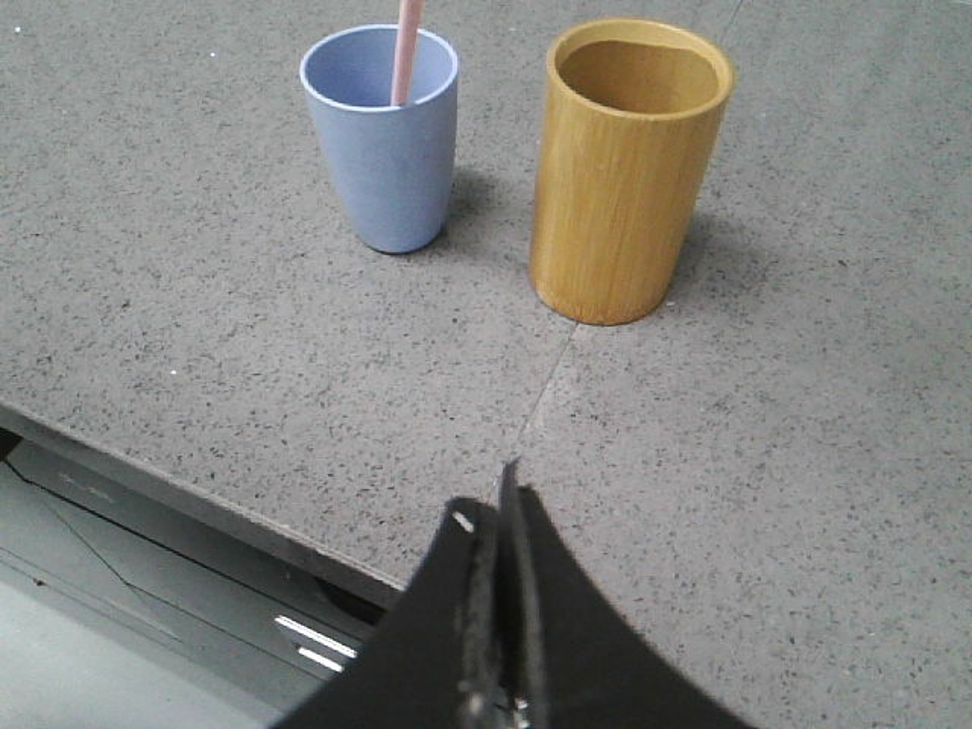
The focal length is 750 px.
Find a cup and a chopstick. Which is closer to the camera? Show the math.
Cup: at (381, 135), depth ≈ 36.1 cm
Chopstick: at (406, 47), depth ≈ 31.1 cm
Compare the depths: 31.1 < 36.1
Answer: chopstick
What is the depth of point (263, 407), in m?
0.374
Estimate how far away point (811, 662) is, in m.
0.299
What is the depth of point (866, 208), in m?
0.467
